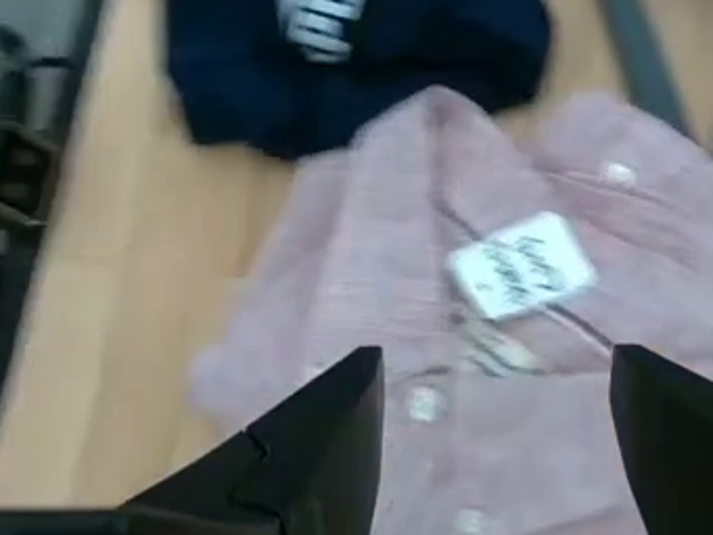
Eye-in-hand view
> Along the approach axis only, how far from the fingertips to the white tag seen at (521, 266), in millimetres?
157
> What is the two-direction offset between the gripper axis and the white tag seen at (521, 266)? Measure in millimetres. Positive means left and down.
-27, 44
